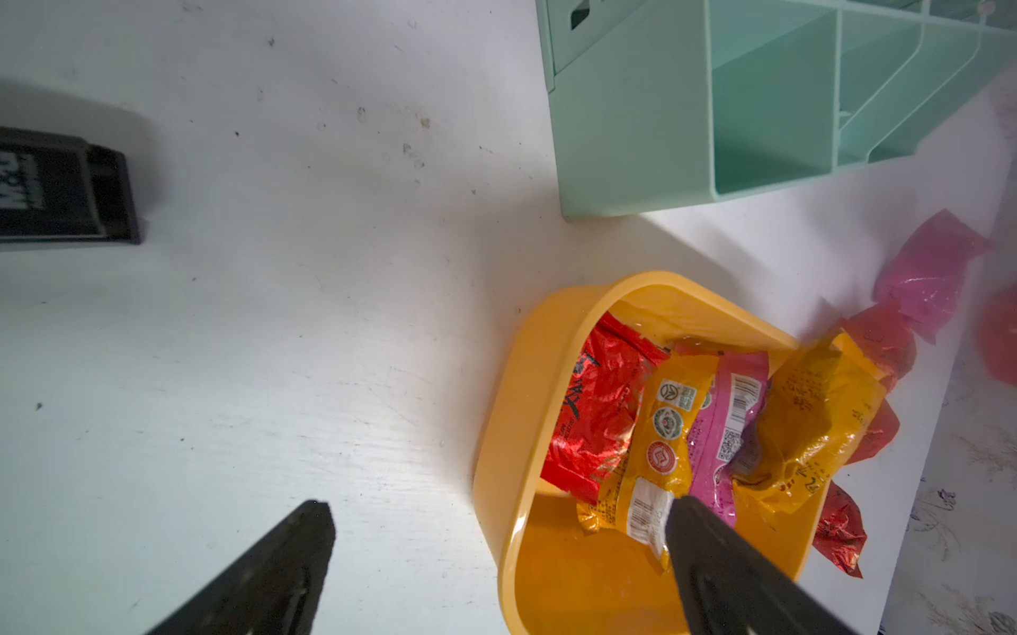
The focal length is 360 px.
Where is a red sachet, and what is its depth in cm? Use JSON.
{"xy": [619, 358], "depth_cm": 17.9}
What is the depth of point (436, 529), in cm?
18.8
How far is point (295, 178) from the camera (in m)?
0.143
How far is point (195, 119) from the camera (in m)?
0.128
